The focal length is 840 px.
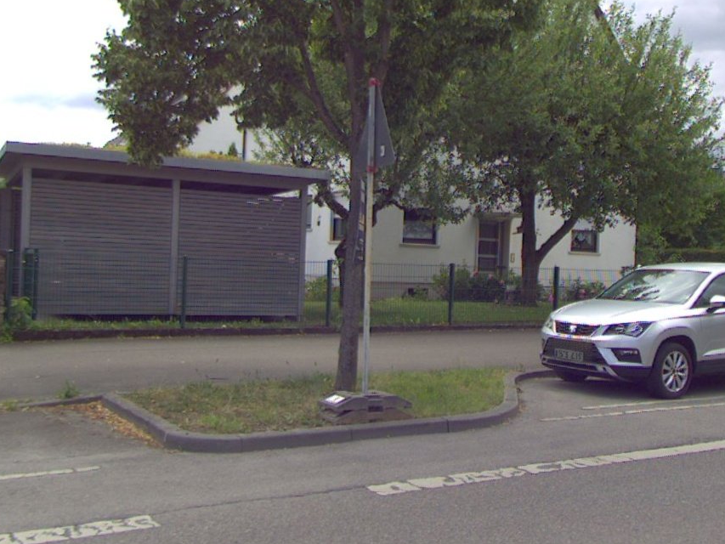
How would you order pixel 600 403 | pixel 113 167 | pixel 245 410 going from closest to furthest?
pixel 245 410, pixel 600 403, pixel 113 167

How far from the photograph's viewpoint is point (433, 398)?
8267 mm

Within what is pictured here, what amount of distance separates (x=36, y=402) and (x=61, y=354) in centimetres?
230

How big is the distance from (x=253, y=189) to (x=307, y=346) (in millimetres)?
4076

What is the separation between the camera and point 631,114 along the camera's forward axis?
18.3 meters

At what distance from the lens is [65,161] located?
43.9 feet

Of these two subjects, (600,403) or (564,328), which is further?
(564,328)

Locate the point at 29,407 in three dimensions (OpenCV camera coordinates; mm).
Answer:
(-3185, 1244, 7946)

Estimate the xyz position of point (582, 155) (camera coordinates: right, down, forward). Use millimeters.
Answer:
(4543, -2315, 17344)

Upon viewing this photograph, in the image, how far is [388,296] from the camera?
801 inches

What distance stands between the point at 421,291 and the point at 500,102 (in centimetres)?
646

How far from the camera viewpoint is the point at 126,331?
1217 centimetres

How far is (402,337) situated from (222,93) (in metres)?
5.10

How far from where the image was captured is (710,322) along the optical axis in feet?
34.4

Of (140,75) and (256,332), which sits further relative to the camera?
(256,332)

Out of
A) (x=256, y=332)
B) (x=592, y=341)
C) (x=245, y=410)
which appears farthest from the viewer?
(x=256, y=332)

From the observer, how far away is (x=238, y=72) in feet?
27.6

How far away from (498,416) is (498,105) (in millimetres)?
8525

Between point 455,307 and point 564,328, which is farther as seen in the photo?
point 455,307

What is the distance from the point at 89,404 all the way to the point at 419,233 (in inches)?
642

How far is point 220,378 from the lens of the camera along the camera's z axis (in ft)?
29.5

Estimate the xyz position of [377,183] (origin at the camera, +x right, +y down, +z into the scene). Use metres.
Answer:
(0.29, -1.62, 15.90)

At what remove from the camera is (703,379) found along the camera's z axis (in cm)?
1111
